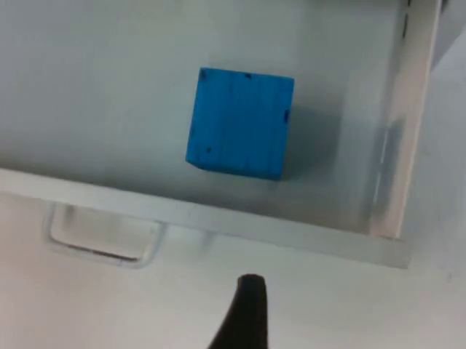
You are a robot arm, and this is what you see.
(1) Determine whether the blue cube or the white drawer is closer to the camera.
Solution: The blue cube is closer to the camera.
